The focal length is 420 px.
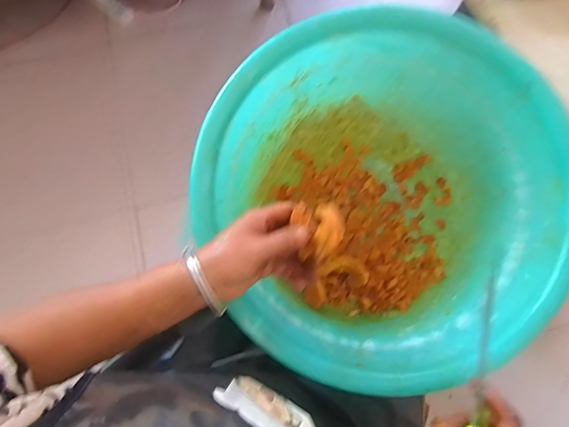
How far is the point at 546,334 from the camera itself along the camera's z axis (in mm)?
1178

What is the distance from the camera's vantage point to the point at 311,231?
16.30 inches

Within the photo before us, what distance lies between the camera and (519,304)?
0.469m

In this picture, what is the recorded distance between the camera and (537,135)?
49.0 centimetres

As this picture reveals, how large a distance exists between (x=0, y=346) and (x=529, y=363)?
49.91 inches

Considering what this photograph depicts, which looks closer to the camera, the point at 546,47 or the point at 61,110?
the point at 546,47

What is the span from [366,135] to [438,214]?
15.8 centimetres

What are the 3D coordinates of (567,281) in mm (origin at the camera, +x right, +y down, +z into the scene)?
(297, 72, 449)

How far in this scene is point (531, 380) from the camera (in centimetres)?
116.1

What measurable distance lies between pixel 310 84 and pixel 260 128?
9.0 centimetres

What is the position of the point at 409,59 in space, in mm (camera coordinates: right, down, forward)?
(161, -200, 540)

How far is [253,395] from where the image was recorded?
0.383 meters

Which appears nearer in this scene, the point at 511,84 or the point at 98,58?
the point at 511,84

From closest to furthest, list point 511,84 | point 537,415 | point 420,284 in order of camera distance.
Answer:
1. point 511,84
2. point 420,284
3. point 537,415

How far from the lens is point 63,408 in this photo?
27.9 centimetres

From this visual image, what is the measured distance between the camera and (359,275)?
581mm

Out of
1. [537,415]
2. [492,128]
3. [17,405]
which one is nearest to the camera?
[17,405]

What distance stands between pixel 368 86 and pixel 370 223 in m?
0.198

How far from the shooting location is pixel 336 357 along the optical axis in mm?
475

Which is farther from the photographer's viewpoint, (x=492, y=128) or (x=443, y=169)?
(x=443, y=169)

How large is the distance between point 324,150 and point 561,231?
12.66 inches

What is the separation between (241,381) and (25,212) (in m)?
1.202

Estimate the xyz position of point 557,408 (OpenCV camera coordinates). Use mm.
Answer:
(702, 501, 1105)
